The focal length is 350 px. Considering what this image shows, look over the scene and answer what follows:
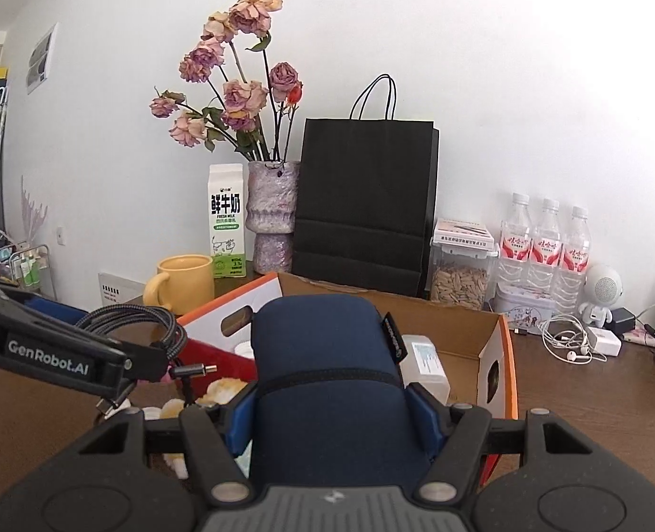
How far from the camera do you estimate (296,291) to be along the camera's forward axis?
20.27 inches

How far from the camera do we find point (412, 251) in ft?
1.962

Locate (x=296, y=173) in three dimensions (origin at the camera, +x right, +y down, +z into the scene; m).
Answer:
(-0.061, -0.182, 0.679)

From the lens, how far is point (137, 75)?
0.936m

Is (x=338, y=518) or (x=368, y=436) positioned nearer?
(x=338, y=518)

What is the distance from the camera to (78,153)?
3.772 feet

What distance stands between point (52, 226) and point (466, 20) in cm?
184.6

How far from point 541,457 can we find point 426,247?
22.30 inches

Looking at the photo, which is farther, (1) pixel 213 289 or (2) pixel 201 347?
(1) pixel 213 289

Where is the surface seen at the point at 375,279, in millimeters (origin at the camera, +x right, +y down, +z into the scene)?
(86, 25, 637)

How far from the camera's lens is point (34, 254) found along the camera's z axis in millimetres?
1312

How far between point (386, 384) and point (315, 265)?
57.0cm

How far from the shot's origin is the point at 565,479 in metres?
0.046

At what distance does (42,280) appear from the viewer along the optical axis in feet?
4.737

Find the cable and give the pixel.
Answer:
(145, 319)

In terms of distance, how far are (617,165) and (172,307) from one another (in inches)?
33.53

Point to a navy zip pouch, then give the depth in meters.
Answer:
(326, 342), 0.136 meters

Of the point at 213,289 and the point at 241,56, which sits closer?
the point at 213,289

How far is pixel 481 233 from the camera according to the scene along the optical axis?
536mm
